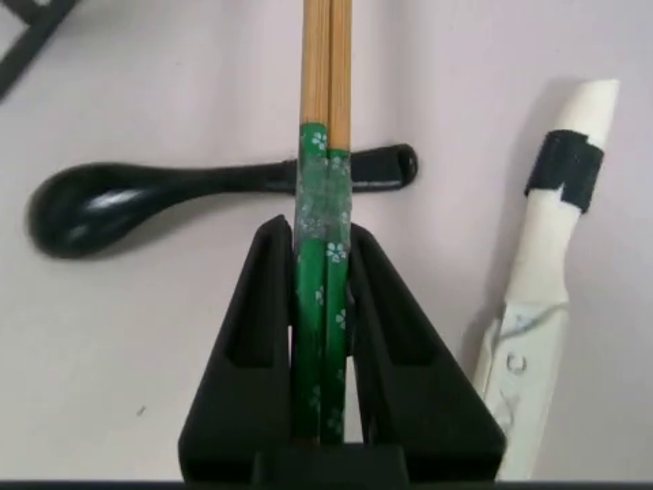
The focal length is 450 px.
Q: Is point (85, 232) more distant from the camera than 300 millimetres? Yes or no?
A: no
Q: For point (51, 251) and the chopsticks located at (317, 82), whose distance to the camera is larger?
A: Given point (51, 251) and the chopsticks located at (317, 82), the farther one from the lens is point (51, 251).
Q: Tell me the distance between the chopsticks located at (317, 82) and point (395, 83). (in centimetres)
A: As the crow flies, the chopsticks located at (317, 82) to point (395, 83) is 10.1 centimetres.
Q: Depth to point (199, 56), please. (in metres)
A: From the lens, point (199, 56) is about 0.202 metres away.
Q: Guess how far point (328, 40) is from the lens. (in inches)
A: Looking through the camera, point (328, 40) is about 4.6 inches away.
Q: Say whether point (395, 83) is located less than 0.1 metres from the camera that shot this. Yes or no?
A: no
